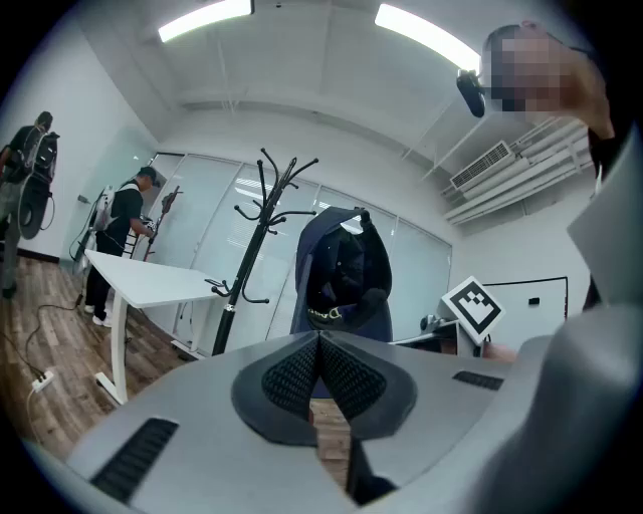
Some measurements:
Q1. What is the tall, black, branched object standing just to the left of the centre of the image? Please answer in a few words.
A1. A coat stand.

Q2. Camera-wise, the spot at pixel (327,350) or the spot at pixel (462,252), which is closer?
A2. The spot at pixel (327,350)

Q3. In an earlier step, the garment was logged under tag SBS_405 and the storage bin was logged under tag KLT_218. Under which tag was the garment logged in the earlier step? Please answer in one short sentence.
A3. The garment was logged under tag SBS_405.

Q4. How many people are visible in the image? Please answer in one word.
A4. Three

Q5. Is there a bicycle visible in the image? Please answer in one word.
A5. No

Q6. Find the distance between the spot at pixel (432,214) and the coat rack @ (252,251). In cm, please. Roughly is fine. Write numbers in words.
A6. Two hundred twenty-nine centimetres

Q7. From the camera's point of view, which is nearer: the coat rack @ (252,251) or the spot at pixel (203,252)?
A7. The coat rack @ (252,251)

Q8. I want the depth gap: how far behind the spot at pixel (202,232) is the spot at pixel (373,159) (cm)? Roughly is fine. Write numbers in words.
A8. Thirty-four centimetres

